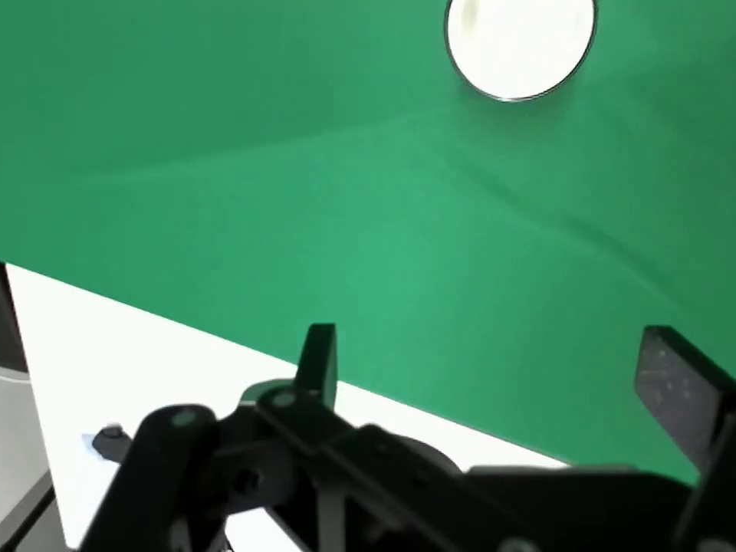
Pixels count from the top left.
Tell me if pixel (627, 48) is farther away than pixel (479, 481). Return a boolean.
True
At what distance from the camera does pixel (56, 255) appear? Reply in plain English.
Estimated at 73.5cm.
depth from camera for pixel (586, 486)
Reply in plain English.
Its depth is about 9.1cm.
which one closer to camera, pixel (46, 372) or pixel (399, 447)? Reply in plain English.
Pixel (399, 447) is closer to the camera.
Give me the depth of pixel (119, 159). Reply in plain English.
Pixel (119, 159) sits about 62.0cm away.
How far is pixel (56, 255) located from pixel (119, 159)? Reply in plain English.
Straight line: 20.0cm.
Straight-line distance, pixel (479, 481) to pixel (46, 372)? Reply in plain English.
It comes to 96.6cm.
